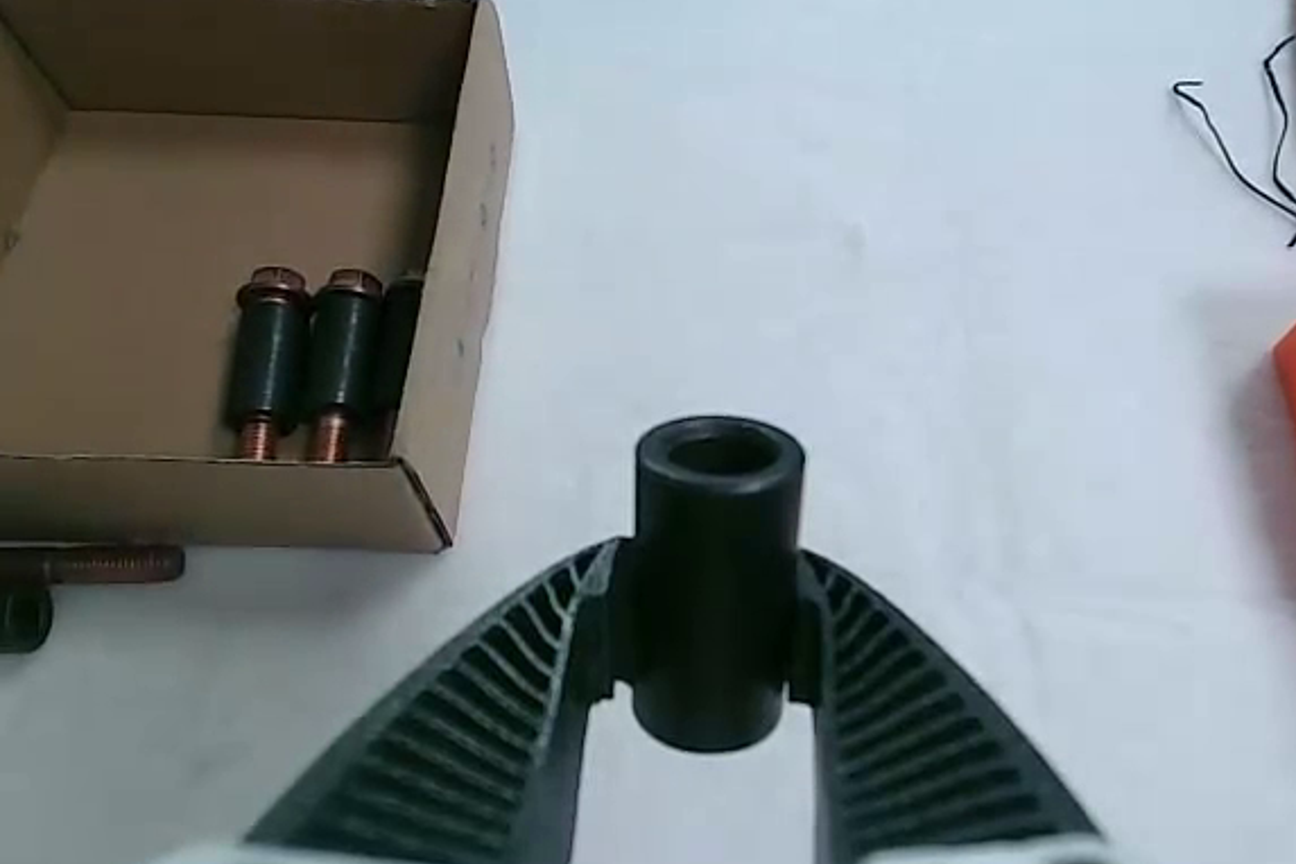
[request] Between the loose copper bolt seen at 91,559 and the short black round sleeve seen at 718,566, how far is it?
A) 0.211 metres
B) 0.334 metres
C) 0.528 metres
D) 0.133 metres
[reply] A) 0.211 metres
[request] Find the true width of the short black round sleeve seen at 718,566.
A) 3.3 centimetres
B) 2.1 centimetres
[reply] B) 2.1 centimetres
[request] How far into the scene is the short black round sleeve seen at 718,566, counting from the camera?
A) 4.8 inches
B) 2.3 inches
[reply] A) 4.8 inches
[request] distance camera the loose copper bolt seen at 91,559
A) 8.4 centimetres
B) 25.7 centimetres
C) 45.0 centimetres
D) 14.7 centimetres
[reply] B) 25.7 centimetres
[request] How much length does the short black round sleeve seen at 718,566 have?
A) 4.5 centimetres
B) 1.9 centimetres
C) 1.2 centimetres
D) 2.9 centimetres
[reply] A) 4.5 centimetres
